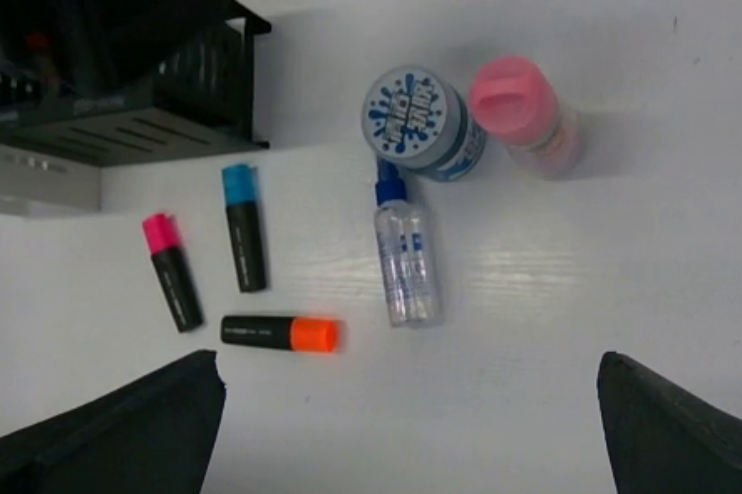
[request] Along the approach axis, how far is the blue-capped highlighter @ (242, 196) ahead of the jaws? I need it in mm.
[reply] 315 millimetres
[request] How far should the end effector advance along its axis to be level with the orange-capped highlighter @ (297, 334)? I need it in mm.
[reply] 214 millimetres
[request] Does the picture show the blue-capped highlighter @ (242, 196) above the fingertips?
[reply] Yes
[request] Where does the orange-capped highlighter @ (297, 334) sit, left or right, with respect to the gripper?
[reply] Left
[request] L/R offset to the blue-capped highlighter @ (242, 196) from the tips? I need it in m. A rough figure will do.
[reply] 0.15 metres to the left
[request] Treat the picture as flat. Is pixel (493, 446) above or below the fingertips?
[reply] Below
